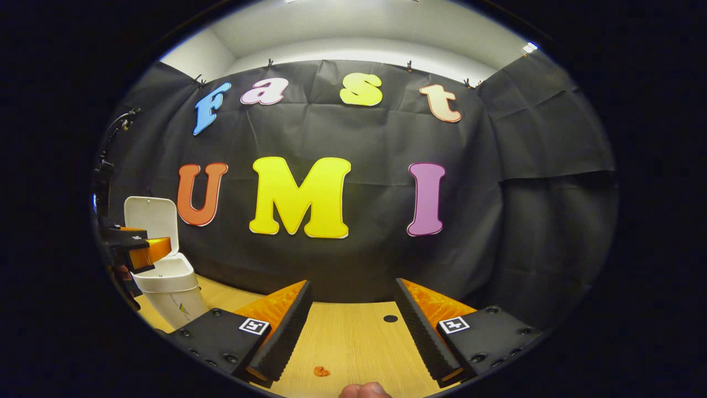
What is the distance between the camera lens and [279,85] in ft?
1.93

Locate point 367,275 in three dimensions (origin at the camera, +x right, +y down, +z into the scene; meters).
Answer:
(0.047, 0.295, 0.602)

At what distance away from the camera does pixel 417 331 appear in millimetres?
75

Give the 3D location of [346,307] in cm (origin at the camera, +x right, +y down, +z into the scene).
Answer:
(-3.3, 47.1, 60.6)

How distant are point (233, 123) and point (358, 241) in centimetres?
76.1

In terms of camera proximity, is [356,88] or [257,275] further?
[356,88]

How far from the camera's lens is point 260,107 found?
57.2cm

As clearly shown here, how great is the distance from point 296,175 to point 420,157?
0.46m

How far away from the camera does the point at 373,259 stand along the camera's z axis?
59.1 cm

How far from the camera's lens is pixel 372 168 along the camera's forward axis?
0.60m

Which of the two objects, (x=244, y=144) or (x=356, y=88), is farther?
(x=356, y=88)

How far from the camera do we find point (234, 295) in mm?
528

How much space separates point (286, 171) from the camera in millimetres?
573

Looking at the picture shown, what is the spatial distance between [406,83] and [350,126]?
48.6 cm

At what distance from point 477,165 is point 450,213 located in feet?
1.00

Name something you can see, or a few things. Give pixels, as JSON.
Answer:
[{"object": "small orange scrap", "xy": [321, 371]}]

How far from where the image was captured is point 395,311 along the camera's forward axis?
1.879 feet

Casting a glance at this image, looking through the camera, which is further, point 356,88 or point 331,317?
point 356,88
